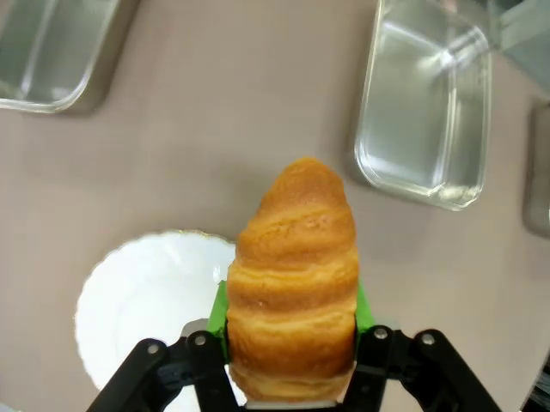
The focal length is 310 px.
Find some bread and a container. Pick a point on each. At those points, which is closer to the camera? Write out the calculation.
Bread: pixel (295, 268), depth ≈ 10.5 cm
Container: pixel (421, 137), depth ≈ 27.6 cm
Depths: 10.5 < 27.6
Closer to the camera: bread
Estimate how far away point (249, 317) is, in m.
0.105
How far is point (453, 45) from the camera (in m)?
0.253
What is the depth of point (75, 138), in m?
0.238
